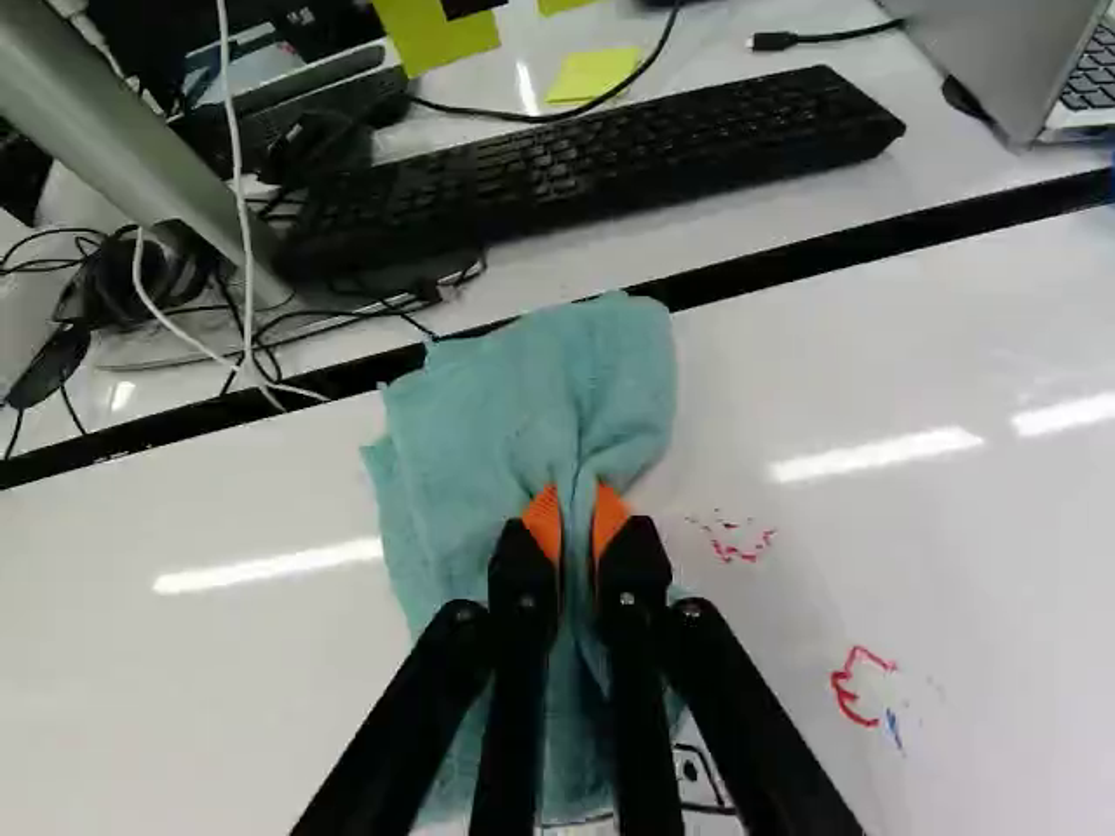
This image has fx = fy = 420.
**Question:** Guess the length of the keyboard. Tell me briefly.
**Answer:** Around 17.2 inches, longest side.

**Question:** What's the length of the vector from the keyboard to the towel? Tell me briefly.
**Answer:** Somewhere around 7.8 inches.

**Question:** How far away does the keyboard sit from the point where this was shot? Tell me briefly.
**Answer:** Maybe 11.3 inches.

